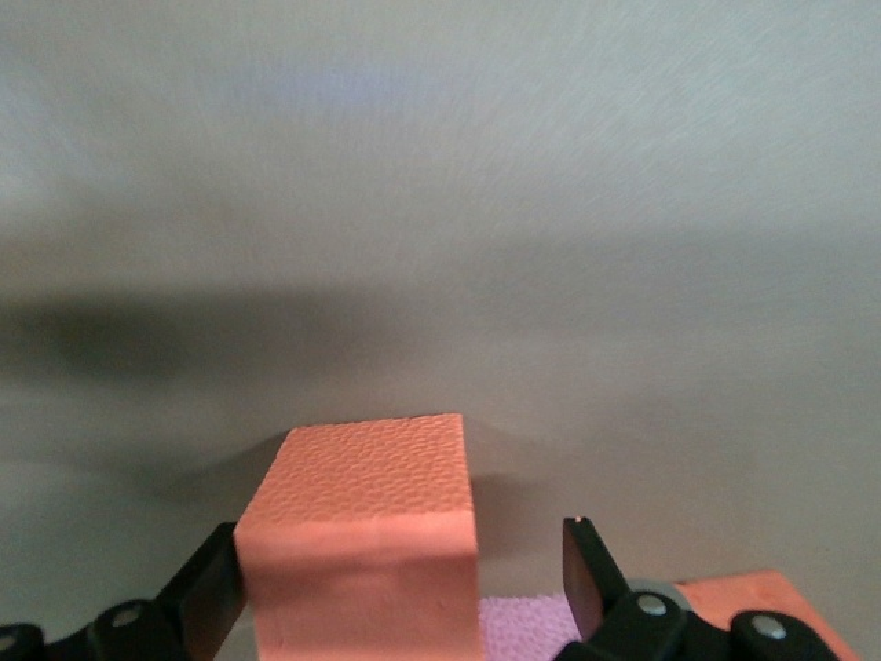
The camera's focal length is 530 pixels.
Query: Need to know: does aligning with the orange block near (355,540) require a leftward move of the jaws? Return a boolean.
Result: true
